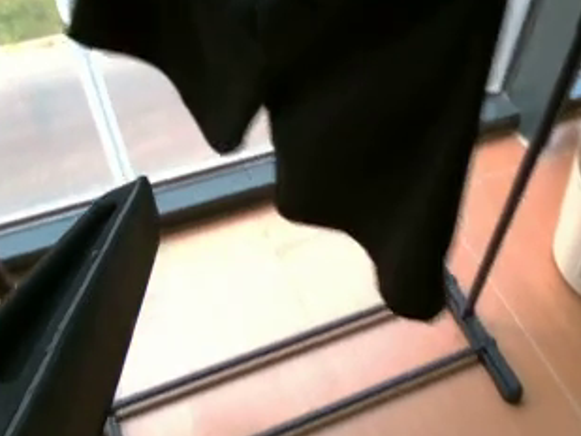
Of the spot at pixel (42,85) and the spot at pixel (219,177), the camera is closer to the spot at pixel (42,85).
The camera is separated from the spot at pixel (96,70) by 1.3 meters.
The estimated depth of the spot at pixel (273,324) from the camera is 1.3 meters.
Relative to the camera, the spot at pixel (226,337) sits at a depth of 1.3 meters.
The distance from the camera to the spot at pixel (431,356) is 1.3 meters.
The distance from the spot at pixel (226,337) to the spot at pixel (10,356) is 1.2 meters.
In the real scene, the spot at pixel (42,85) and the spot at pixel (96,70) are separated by 0.1 meters, point to point.
